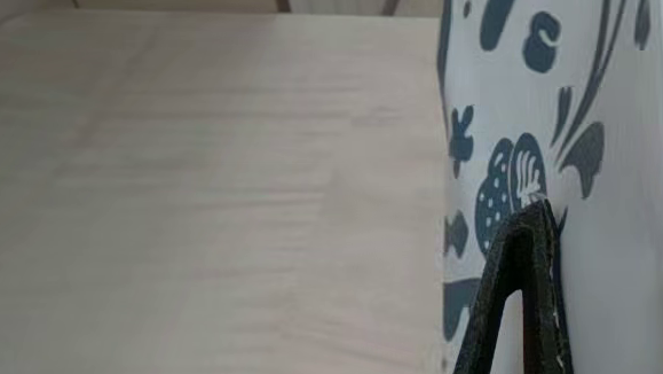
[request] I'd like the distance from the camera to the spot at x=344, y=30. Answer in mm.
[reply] 434
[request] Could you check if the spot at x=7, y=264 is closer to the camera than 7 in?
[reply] no
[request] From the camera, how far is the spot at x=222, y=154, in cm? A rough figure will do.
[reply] 38
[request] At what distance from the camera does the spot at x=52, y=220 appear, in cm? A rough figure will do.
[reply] 36
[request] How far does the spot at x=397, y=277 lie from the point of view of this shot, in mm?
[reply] 303
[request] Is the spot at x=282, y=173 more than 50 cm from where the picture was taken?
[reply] no
